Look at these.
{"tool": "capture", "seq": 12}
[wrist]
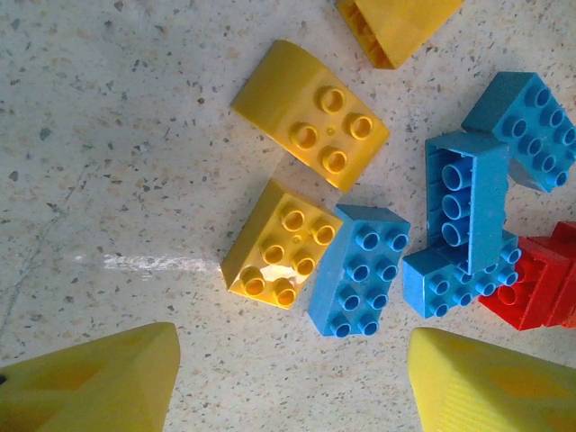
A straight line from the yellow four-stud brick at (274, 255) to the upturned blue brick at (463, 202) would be 9.4 centimeters long.
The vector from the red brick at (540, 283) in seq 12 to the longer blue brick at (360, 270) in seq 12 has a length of 11.5 centimeters.
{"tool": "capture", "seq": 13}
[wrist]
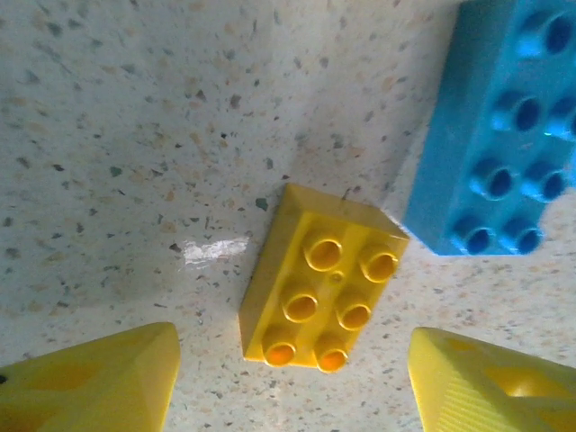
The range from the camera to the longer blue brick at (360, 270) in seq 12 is 16.2 centimeters.
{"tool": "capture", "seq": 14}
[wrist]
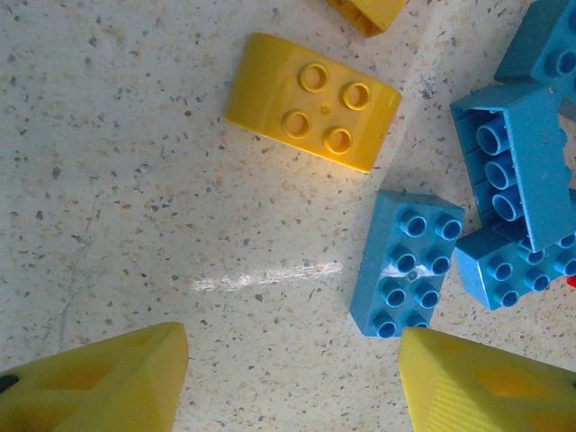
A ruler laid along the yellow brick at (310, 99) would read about 5.9 centimeters.
